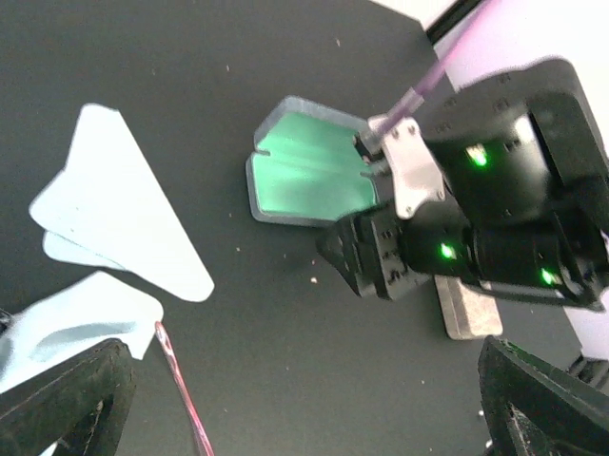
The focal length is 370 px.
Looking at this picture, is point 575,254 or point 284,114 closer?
point 575,254

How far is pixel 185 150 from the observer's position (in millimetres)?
329

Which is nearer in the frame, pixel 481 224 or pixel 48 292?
pixel 481 224

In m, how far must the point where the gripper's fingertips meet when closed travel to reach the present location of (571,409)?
0.055

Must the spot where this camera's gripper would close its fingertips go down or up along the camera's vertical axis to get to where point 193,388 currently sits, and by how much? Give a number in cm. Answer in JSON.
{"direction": "down", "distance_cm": 7.6}

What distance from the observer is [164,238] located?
286 mm

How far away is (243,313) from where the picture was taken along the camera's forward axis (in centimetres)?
30.1

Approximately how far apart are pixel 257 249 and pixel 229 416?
13.5cm

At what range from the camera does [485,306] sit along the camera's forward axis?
43.9 cm

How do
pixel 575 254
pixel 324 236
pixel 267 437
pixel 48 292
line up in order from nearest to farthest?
1. pixel 575 254
2. pixel 48 292
3. pixel 267 437
4. pixel 324 236

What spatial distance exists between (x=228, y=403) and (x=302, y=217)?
17.1cm

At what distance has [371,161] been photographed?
274 millimetres

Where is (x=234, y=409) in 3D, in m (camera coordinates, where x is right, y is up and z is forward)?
(-0.051, -0.129, 0.268)

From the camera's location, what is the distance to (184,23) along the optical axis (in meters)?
0.388

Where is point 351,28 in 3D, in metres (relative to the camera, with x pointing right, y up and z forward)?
(0.073, 0.325, 0.594)

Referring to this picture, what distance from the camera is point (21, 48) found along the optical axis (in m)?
0.280

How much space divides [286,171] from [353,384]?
0.211 metres

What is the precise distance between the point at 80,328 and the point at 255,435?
0.464 ft

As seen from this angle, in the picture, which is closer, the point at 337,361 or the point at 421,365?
the point at 337,361

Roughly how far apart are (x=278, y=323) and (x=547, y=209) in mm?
215

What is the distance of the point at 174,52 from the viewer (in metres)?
0.365

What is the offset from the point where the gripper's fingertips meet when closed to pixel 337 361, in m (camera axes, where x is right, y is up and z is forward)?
(0.028, -0.084, 0.238)

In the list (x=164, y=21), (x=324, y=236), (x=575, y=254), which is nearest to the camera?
(x=575, y=254)

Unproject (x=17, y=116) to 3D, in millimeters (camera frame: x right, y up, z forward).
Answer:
(-203, 81, 261)

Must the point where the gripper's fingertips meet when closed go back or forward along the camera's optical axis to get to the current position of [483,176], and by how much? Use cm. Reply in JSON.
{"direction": "forward", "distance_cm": 7.8}

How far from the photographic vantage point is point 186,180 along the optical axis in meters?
0.318

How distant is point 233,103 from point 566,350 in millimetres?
622
